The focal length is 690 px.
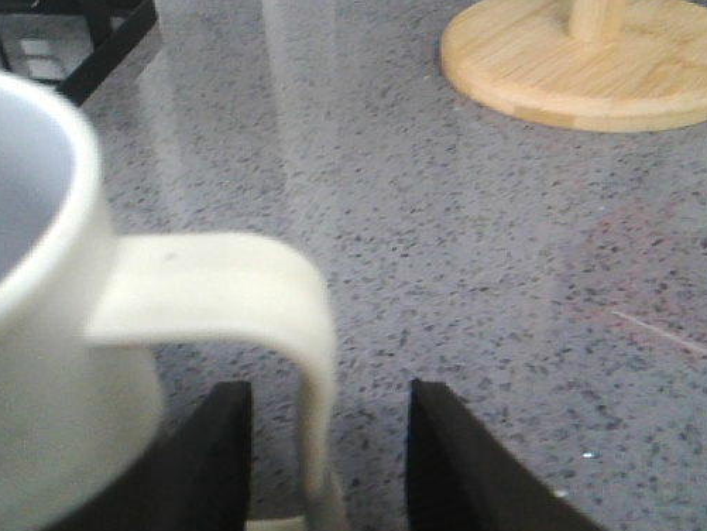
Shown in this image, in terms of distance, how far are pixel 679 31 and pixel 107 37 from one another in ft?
0.88

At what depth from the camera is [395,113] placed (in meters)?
0.30

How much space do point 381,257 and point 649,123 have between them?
0.422 ft

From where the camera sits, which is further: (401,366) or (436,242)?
(436,242)

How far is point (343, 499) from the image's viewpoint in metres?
0.16

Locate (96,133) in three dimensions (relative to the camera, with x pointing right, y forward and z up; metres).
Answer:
(-0.108, 0.290, 0.056)

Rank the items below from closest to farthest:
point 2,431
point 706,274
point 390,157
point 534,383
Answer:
point 2,431, point 534,383, point 706,274, point 390,157

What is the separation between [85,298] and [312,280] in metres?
0.03

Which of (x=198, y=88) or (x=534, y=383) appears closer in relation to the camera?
(x=534, y=383)

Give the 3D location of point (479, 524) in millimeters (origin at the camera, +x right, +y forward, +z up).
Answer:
(12, 70, -26)

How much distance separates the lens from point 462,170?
0.26 m

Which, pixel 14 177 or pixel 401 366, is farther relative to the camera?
pixel 401 366

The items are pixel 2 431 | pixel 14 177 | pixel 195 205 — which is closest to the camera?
pixel 2 431

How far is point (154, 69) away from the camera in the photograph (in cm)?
33.9

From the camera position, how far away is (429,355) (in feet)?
0.62

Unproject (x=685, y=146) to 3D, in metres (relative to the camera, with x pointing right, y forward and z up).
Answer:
(0.124, 0.268, 0.045)

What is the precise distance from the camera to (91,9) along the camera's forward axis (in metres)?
0.33

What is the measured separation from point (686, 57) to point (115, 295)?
29.2 cm

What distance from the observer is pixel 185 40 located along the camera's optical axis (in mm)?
366

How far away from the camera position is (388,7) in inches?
15.42

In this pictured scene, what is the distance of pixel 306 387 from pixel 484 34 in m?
0.27

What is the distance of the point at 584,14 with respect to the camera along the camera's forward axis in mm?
306

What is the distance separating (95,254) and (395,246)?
0.15 m
